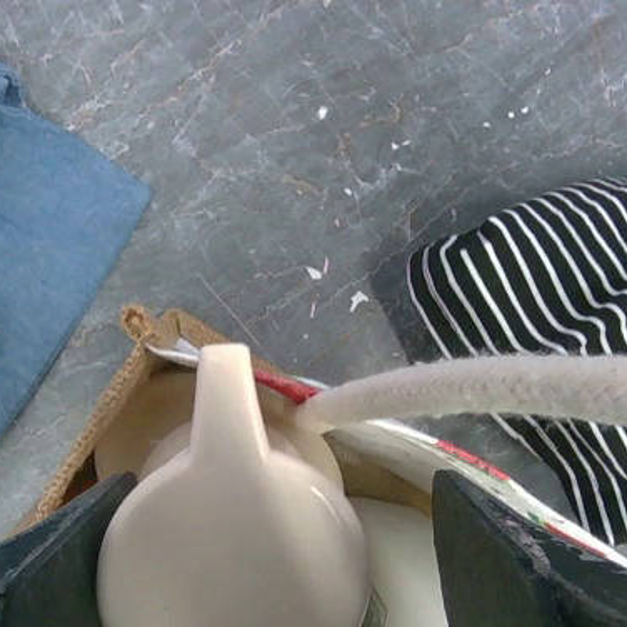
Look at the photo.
1. Estimate the distance from the fingertips to the beige bottle at [234, 576]. Use centimetres.
3.9
